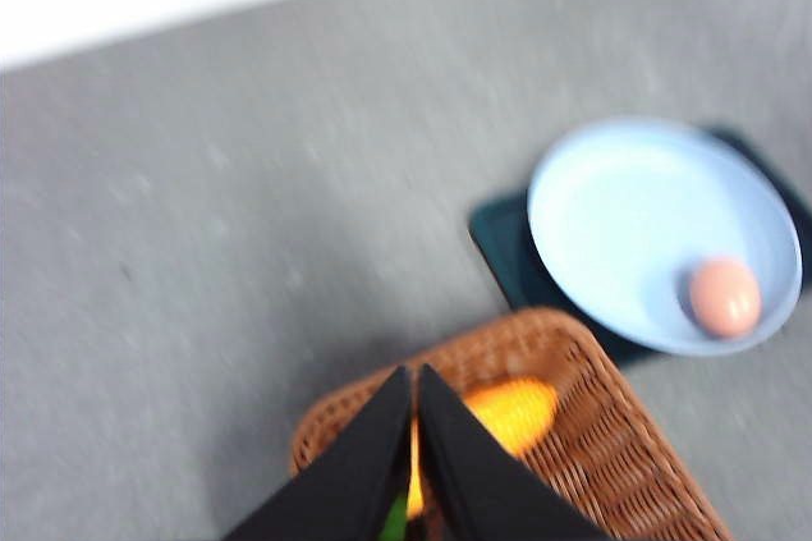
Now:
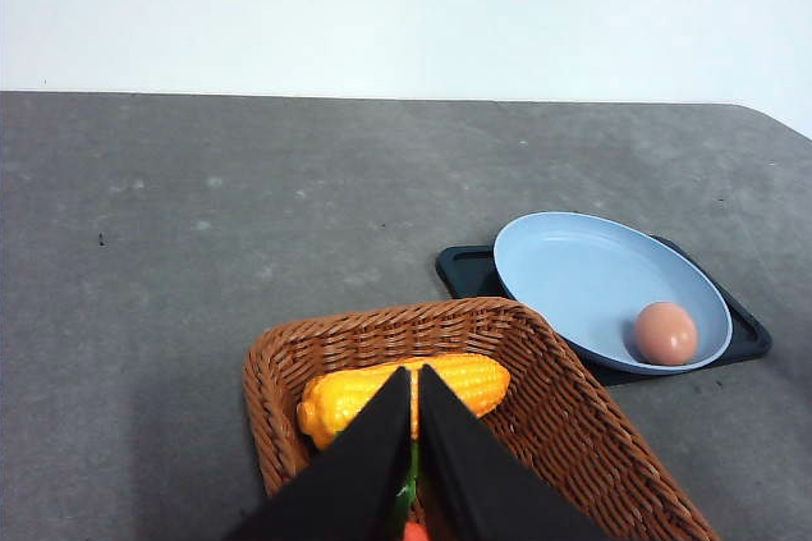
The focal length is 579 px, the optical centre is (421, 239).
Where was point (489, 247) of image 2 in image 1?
[524, 191]
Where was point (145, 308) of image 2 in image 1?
[188, 352]
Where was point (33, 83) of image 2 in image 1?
[1, 62]
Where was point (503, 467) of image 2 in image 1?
on the gripper
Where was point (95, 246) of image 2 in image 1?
[121, 281]
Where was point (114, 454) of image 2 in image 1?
[199, 527]
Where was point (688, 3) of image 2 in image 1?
out of view
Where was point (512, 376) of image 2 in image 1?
[559, 386]
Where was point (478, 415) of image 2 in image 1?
[527, 450]
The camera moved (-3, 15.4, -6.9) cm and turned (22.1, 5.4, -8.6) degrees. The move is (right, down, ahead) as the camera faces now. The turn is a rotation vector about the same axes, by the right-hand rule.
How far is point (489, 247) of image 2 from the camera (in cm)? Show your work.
In image 1: (524, 191)
Lens distortion: small
Corrected for the turn = (524, 191) rotated by (-22.1, -5.4, 8.6) degrees = (460, 431)
Disparity in y = 431 - 247 = 184 px
Pixels from centre = 431 - 239 = 192 px
Depth = (focal length × move down - pixels from centre × move ahead) / disparity = (579 × 15.4 - 192 × (-6.9)) / 184 = (8916.6 - (-1324.8)) / 184 = 10241.4 / 184 = 55.7 cm
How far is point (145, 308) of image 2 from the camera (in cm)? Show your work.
In image 1: (188, 352)
Lens distortion: small
Corrected for the turn = (188, 352) rotated by (-22.1, -5.4, 8.6) degrees = (40, 577)
Disparity in y = 577 - 308 = 269 px
Pixels from centre = 577 - 239 = 338 px
Depth = (focal length × move down - pixels from centre × move ahead) / disparity = (579 × 15.4 - 338 × (-6.9)) / 269 = (8916.6 - (-2332.2)) / 269 = 11248.8 / 269 = 41.8 cm
